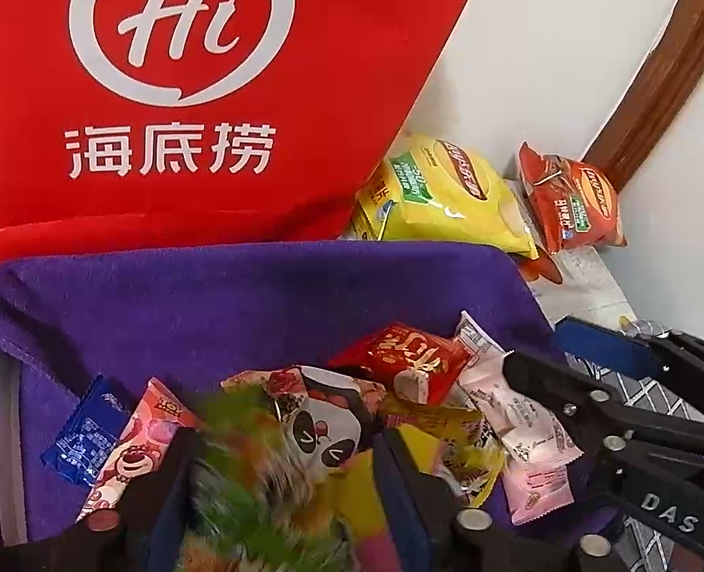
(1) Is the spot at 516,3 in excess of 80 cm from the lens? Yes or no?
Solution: No
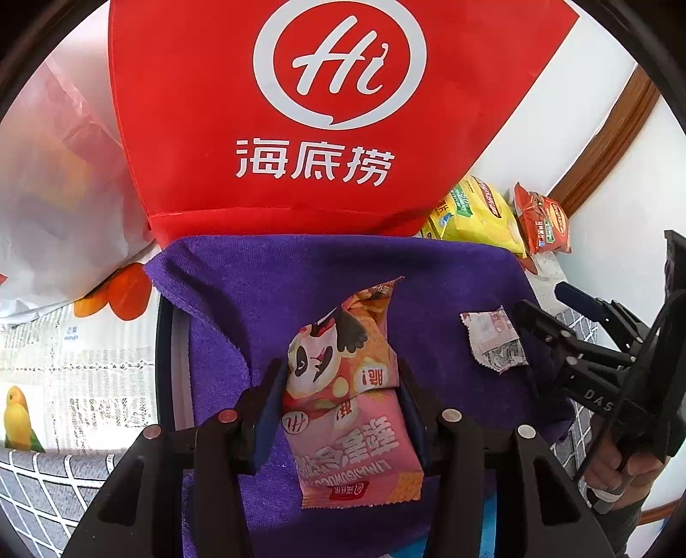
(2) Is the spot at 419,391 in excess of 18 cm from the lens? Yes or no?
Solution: No
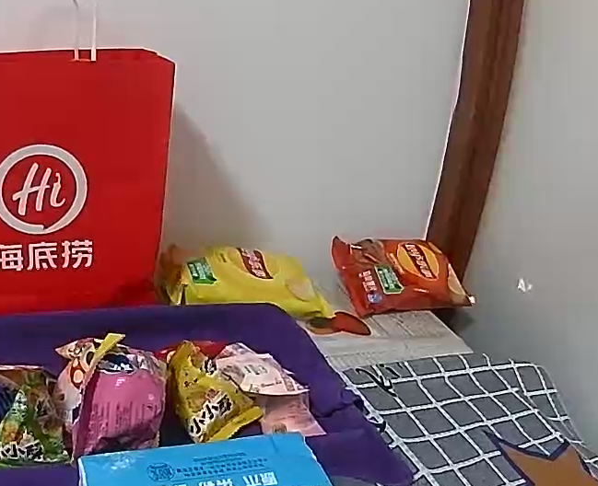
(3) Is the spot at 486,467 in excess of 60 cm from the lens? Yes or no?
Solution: No
